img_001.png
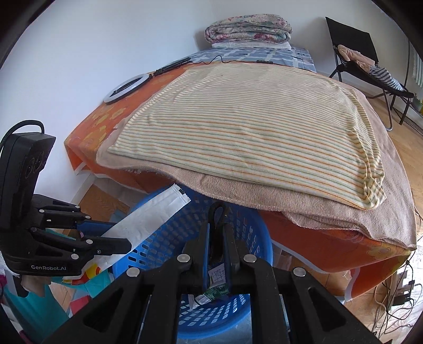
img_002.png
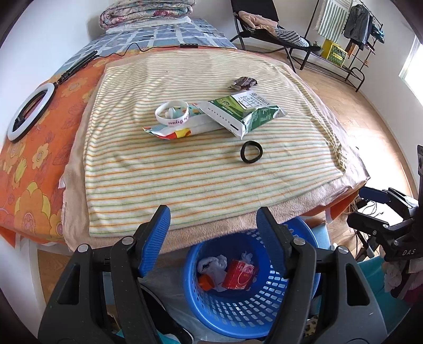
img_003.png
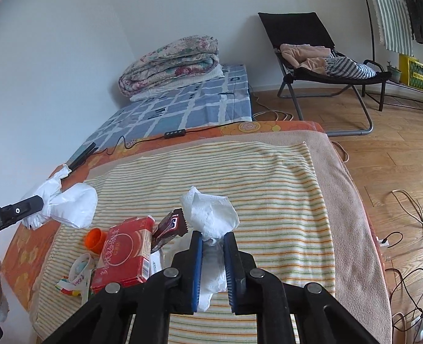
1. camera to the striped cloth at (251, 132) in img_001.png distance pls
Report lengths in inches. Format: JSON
{"estimate_in": 9.4}
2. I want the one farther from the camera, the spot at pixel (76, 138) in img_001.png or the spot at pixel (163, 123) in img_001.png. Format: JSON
{"estimate": "spot at pixel (76, 138) in img_001.png"}
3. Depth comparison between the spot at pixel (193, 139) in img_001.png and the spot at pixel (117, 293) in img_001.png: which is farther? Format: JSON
{"estimate": "spot at pixel (193, 139) in img_001.png"}
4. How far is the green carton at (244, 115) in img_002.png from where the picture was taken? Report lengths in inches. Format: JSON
{"estimate_in": 9.1}
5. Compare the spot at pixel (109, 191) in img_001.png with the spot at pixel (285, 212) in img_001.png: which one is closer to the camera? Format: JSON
{"estimate": "spot at pixel (285, 212) in img_001.png"}
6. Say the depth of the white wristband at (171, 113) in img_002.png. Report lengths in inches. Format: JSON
{"estimate_in": 9.7}
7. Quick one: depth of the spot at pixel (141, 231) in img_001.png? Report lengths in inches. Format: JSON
{"estimate_in": 6.0}
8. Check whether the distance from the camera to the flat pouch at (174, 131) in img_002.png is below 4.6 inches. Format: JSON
{"estimate": false}
